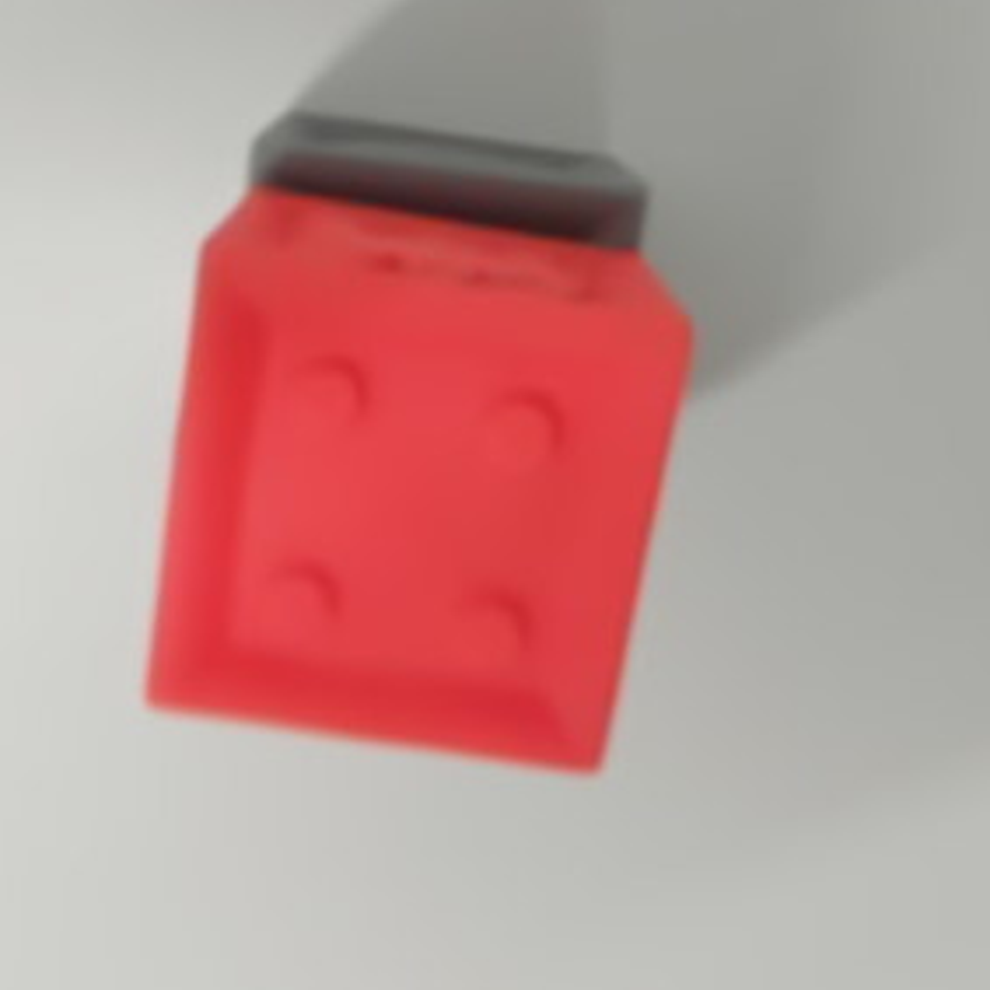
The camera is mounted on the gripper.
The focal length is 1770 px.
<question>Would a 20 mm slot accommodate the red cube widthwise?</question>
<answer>Nope.</answer>
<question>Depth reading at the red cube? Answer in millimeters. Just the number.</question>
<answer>195</answer>
